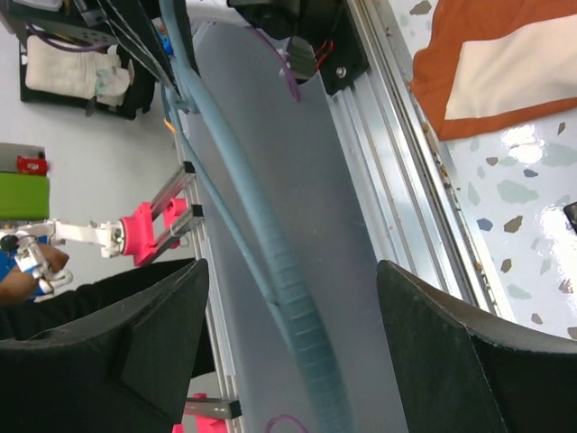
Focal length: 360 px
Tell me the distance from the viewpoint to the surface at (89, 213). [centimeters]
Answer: It's about 211.4 centimeters away.
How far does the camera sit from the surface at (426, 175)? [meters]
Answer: That's 0.390 meters.
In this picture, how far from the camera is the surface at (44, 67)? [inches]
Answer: About 80.2 inches from the camera.
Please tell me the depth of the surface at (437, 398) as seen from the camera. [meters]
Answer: 0.083 meters or so.
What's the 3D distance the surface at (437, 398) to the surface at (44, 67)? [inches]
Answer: Best guess: 103.7 inches.
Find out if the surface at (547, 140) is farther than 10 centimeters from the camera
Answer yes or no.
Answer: Yes.
